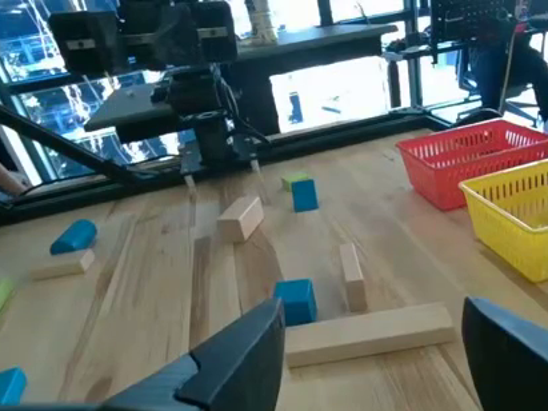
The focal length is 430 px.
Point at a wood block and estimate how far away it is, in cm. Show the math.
Position in the image: (331, 340)
Opposite edges: (365, 315), (372, 353)
Apparent size = sqrt((372 - 365)**2 + (353 - 315)**2) = 39 px
Real size ~ 2.9 cm
Depth = focal length * real size / apparent size = 430 * 2.9 / 39 = 32.0 cm
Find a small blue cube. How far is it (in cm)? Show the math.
Position in the image: (295, 291)
Opposite edges: (291, 281), (299, 324)
Apparent size = sqrt((299 - 291)**2 + (324 - 281)**2) = 44 px
Real size ~ 3.5 cm
Depth = focal length * real size / apparent size = 430 * 3.5 / 44 = 34.2 cm
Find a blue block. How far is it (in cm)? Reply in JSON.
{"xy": [2, 388], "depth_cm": 31.1}
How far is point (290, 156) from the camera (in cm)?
74.3
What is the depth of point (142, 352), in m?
0.348
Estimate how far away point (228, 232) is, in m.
0.498
